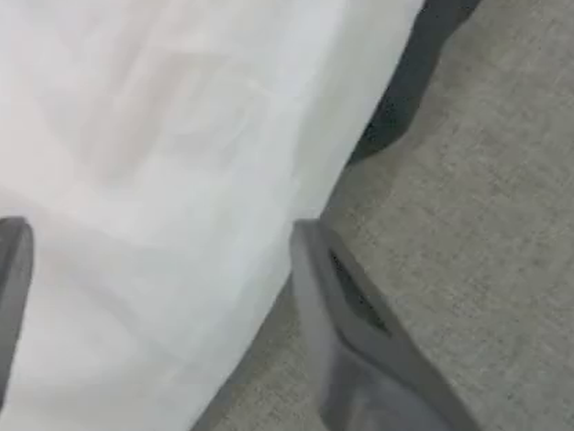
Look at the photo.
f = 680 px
For this image, is the camera closer to the point at (x=276, y=78) or not, when compared with the point at (x=520, y=376)? yes
How far away does the point at (x=233, y=265) sit from the point where this was shot in inches? 6 in
What depth would a depth sensor at the camera report for the point at (x=184, y=359) in inches? 7 in
Looking at this photo, what's the depth of the point at (x=31, y=390) in inches? 7 in
